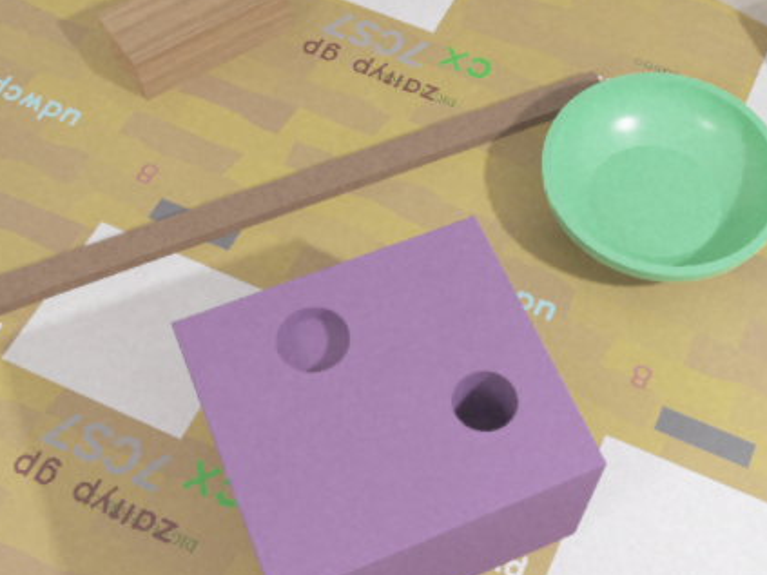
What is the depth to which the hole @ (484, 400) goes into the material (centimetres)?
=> 4 cm
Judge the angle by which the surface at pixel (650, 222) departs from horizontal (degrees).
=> 0°
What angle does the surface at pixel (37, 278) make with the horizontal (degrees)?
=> 0°
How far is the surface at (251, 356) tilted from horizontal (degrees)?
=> 0°
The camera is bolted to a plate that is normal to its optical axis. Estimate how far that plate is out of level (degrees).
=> 31°
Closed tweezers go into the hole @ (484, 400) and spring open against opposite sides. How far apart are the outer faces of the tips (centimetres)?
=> 2 cm
